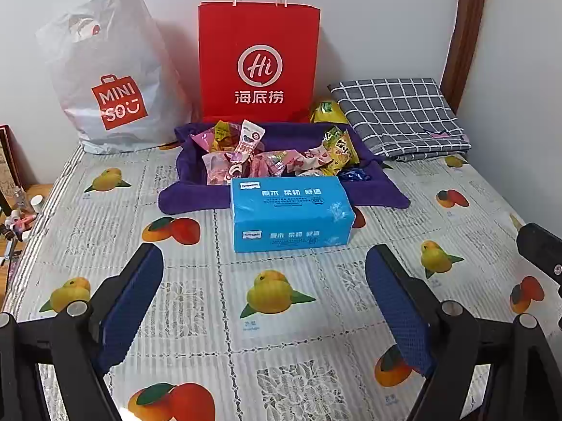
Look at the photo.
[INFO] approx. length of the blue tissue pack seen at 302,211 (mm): 148
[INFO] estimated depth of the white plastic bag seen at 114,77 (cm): 45.5
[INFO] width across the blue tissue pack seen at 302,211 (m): 0.097
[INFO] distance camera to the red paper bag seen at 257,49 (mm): 515
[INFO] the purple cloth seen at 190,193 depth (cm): 41.7
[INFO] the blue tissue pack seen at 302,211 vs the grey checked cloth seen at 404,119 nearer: blue tissue pack
